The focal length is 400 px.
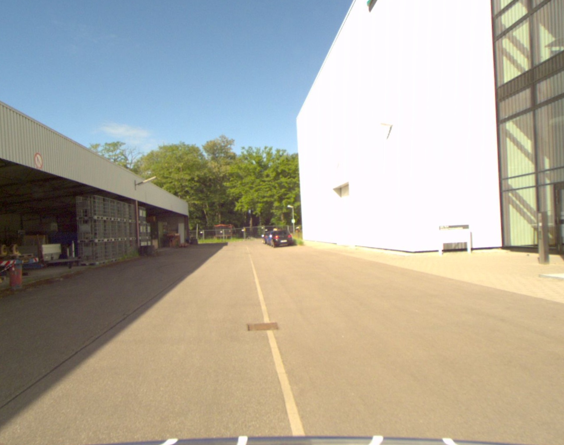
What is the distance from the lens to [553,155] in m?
18.3

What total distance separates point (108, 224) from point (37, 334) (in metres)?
15.1

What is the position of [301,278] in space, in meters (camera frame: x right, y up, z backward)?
(0.54, -1.85, -13.09)

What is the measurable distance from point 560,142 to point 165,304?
58.7 feet

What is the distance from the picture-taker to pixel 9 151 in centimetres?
1164

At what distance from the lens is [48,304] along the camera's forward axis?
9.04 meters

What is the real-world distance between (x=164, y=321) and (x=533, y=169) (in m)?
17.2

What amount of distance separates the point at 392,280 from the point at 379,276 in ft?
2.87

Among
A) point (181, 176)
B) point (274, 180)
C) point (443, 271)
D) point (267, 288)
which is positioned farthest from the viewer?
point (274, 180)

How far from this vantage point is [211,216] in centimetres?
7645

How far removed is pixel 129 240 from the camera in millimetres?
24310

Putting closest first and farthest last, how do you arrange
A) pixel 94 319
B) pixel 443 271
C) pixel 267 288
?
pixel 94 319
pixel 267 288
pixel 443 271

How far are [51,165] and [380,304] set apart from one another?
12.9 metres

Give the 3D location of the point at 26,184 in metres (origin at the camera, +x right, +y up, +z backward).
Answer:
(-15.24, 2.27, -22.33)

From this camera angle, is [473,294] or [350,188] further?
[350,188]

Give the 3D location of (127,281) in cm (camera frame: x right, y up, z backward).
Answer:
(-548, -207, -1338)

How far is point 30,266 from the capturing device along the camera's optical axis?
14.1 m

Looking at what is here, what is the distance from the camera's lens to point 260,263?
65.2 ft

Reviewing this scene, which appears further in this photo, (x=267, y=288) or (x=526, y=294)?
(x=267, y=288)

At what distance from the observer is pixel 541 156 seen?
59.7 ft

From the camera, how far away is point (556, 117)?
721 inches

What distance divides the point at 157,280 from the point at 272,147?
186ft

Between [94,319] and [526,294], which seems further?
[526,294]
